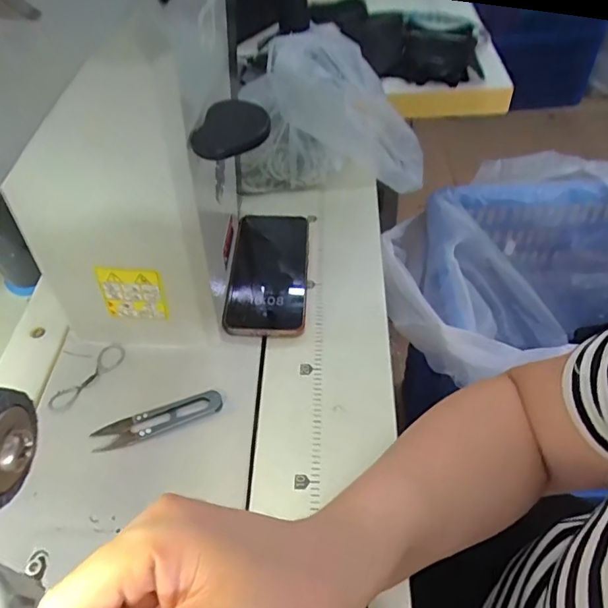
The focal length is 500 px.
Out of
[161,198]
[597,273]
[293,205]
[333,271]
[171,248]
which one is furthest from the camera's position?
[597,273]

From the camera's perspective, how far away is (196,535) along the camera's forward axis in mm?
176

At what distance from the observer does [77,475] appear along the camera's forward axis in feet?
1.226

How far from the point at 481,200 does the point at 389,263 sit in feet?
1.123

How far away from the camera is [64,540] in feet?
1.130

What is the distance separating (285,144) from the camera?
563 millimetres

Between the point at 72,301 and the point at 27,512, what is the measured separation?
16.0 centimetres

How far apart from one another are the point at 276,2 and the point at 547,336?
0.721 m

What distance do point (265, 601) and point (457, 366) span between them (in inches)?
17.97

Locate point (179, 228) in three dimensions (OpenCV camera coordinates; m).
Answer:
(-0.085, -0.052, 0.339)

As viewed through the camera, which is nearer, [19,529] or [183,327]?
[19,529]

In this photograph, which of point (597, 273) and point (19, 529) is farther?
point (597, 273)

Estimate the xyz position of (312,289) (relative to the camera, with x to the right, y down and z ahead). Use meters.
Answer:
(0.008, -0.014, 0.496)

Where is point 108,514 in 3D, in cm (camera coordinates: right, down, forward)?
(-14.1, 15.1, 35.8)

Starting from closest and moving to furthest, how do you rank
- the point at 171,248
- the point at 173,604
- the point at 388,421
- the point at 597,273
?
the point at 173,604, the point at 171,248, the point at 388,421, the point at 597,273

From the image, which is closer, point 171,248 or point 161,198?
point 161,198

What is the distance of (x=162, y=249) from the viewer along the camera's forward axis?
0.354m

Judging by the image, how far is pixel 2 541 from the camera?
341 millimetres

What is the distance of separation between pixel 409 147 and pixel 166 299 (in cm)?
32.3

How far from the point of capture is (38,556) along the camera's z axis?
33.2 cm

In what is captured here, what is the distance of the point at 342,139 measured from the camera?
55.5cm

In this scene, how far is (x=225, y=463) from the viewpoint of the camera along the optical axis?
386mm

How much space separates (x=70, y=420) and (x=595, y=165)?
92.7cm
